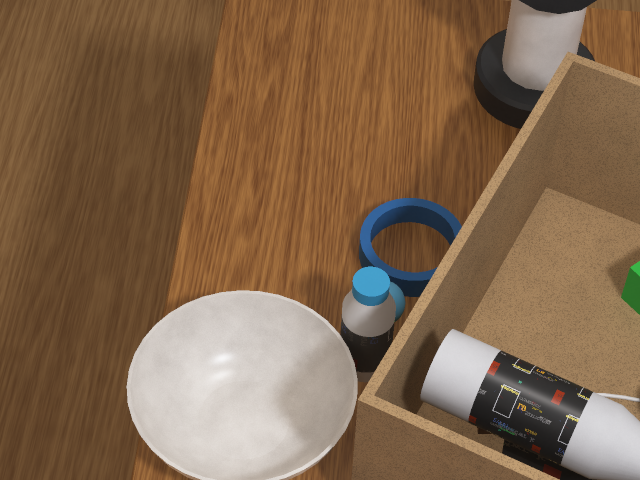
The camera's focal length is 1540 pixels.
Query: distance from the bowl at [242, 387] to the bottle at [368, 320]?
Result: About 0.13 m.
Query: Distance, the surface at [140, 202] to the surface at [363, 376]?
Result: Roughly 1.10 m.
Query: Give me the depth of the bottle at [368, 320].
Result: That's 1.25 m.
